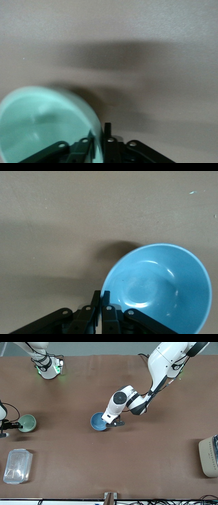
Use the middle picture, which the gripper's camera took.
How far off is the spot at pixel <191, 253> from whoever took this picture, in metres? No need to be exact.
0.15 metres

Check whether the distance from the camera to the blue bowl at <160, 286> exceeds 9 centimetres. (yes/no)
yes

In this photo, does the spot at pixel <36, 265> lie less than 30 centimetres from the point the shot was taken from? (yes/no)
yes

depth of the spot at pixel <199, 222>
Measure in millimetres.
199 millimetres

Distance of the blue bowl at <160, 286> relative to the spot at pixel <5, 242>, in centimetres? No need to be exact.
21 centimetres

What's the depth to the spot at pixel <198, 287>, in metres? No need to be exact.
0.17 metres

